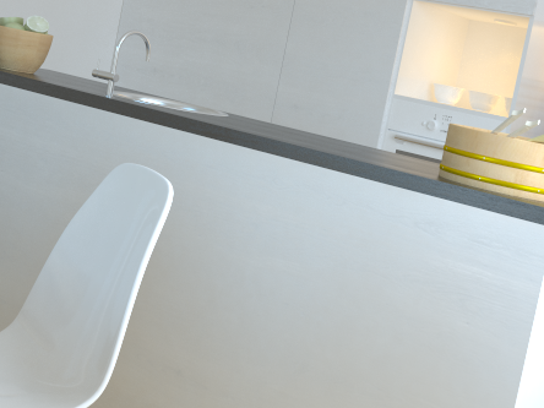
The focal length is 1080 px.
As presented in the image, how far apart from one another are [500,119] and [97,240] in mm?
2648

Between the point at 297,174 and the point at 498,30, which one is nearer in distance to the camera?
the point at 297,174

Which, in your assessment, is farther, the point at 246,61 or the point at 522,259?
the point at 246,61

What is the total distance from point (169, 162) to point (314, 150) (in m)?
0.50

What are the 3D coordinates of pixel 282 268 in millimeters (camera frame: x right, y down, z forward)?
(29, 171, 2878)

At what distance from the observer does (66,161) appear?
3.37 metres

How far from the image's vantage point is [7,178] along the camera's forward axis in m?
3.52

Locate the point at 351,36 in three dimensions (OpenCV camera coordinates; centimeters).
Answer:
(36, -76, 488)

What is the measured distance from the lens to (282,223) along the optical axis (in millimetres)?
2880

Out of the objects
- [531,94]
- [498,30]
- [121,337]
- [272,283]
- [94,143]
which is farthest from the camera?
[498,30]

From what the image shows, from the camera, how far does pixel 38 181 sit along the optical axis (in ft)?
11.3

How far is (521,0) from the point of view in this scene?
4391 millimetres

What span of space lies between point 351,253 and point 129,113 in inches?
34.1

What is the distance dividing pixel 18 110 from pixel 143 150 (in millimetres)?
557

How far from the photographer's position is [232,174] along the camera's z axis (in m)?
2.98

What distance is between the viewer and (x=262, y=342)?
2.91 metres

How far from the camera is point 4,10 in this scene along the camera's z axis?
5142mm

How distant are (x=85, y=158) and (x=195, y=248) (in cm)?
51

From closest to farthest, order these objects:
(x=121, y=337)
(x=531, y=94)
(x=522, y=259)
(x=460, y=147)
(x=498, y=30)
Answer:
1. (x=121, y=337)
2. (x=522, y=259)
3. (x=460, y=147)
4. (x=531, y=94)
5. (x=498, y=30)

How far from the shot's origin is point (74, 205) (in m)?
3.34

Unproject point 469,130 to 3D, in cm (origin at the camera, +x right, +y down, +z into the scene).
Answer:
(49, -18, 266)

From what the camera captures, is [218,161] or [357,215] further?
[218,161]

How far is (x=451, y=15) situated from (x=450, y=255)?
266 cm
